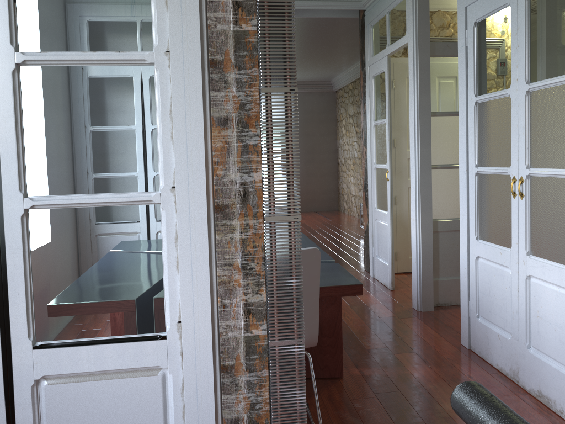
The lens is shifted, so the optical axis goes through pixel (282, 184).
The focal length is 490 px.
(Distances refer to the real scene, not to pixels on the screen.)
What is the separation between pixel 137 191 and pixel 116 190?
6 centimetres

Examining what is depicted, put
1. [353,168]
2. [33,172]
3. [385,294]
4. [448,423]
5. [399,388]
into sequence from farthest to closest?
1. [353,168]
2. [385,294]
3. [399,388]
4. [448,423]
5. [33,172]

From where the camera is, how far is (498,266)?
2838 millimetres

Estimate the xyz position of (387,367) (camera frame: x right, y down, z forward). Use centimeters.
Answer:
(63, 110, 294)

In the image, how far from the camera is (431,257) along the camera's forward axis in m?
3.94

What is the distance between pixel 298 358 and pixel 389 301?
114 inches

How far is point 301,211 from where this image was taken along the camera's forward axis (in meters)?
11.4

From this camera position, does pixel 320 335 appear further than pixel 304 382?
Yes

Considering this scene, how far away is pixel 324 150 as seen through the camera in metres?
11.4

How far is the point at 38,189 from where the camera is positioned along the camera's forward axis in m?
1.48

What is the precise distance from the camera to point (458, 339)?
334 centimetres

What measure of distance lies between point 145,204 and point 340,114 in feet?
32.3

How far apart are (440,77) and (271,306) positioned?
3.05 m

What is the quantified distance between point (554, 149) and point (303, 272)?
1.37 meters

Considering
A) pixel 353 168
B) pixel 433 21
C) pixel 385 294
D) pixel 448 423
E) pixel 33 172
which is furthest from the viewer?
pixel 353 168

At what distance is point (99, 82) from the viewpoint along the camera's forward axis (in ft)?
4.89

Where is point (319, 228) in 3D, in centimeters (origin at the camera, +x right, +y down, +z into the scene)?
(65, 78, 868)

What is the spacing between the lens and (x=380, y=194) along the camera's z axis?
4.84m

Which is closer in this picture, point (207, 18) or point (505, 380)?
point (207, 18)

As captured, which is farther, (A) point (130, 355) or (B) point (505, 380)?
(B) point (505, 380)

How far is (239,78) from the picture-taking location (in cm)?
151

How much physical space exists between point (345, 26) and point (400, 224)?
288cm

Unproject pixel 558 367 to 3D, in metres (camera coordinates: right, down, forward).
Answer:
(1.33, 0.88, 2.35)
